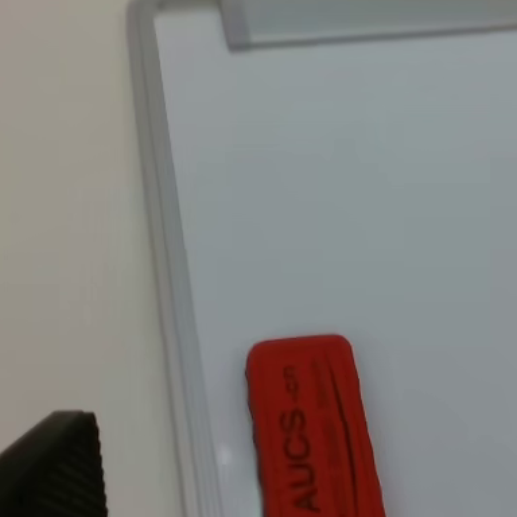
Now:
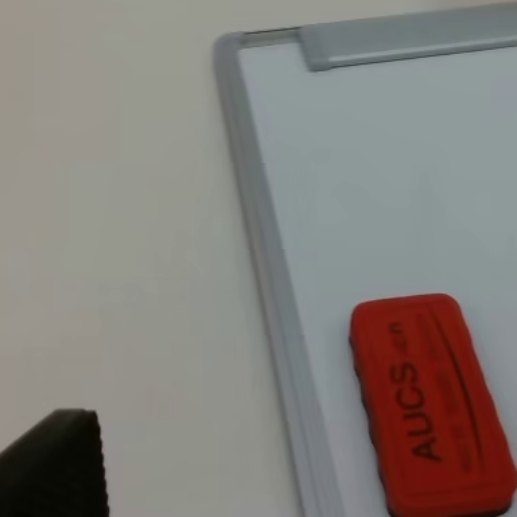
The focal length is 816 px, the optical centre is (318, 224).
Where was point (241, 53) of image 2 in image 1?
[157, 20]
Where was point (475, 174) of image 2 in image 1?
[385, 188]
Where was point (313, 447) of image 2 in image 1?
[203, 482]
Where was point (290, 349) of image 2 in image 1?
[187, 377]
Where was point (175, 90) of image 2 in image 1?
[83, 62]
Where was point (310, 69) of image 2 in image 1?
[229, 46]
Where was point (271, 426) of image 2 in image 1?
[164, 458]
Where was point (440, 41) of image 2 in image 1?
[367, 23]
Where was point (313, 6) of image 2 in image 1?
out of view
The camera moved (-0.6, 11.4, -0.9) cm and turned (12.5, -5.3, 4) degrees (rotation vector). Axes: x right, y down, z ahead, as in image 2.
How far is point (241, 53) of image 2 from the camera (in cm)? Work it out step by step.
Same point in image 1: (157, 20)
Lens distortion: small
Corrected for the turn = (157, 20) rotated by (-12.5, 5.3, -4) degrees = (231, 212)
Disparity in y = 212 - 53 = 159 px
Pixels from centre = 212 - 224 = -12 px
Depth = (focal length * move down - pixels from centre * move ahead) / disparity = (816 * 11.4 - (-12) * (-0.9)) / 159 = (9302.4 - 10.8) / 159 = 9291.6 / 159 = 58.4 cm
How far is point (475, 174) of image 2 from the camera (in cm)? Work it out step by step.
Same point in image 1: (385, 188)
Lens distortion: small
Corrected for the turn = (385, 188) rotated by (-12.5, 5.3, -4) degrees = (467, 361)
Disparity in y = 361 - 174 = 187 px
Pixels from centre = 361 - 224 = 137 px
Depth = (focal length * move down - pixels from centre * move ahead) / disparity = (816 * 11.4 - 137 * (-0.9)) / 187 = (9302.4 - (-123.3)) / 187 = 9425.7 / 187 = 50.4 cm
